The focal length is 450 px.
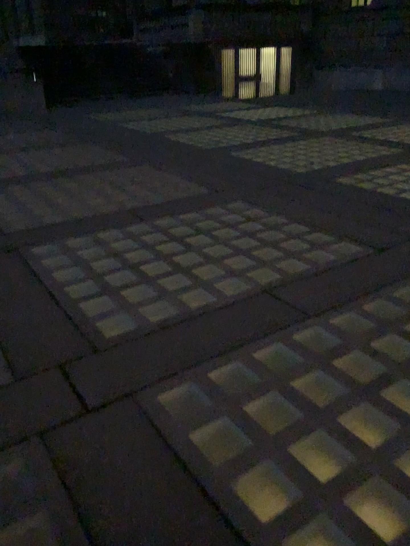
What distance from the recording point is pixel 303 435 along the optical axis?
179 cm

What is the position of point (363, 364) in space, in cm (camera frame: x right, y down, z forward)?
(76, 47, 218)

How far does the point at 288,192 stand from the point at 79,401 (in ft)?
11.8

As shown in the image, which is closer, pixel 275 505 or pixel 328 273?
pixel 275 505

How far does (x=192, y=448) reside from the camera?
1.75 meters

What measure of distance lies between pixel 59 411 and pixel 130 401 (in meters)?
0.30

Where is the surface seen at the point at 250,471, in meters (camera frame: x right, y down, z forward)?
(0.16, 0.74, 1.63)

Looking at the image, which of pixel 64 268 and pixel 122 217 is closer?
pixel 64 268

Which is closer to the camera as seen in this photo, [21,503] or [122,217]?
[21,503]

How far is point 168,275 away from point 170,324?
0.65 m

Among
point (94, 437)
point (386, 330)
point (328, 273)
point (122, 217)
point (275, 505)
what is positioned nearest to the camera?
point (275, 505)

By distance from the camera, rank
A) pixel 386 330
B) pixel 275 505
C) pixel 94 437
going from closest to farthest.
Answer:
pixel 275 505 → pixel 94 437 → pixel 386 330

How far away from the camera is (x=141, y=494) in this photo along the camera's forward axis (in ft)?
5.09

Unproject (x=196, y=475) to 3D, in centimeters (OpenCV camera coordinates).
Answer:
(-3, 74, 162)

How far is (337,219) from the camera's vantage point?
13.6 feet

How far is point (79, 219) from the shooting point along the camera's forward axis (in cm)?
423

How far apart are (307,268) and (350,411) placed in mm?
1434

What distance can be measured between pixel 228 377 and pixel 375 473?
753 mm

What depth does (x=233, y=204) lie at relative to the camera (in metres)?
4.56

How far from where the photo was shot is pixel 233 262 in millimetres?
3338

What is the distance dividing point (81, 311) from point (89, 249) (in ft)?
3.20

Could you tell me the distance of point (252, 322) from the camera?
8.45ft

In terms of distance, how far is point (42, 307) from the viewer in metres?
2.77
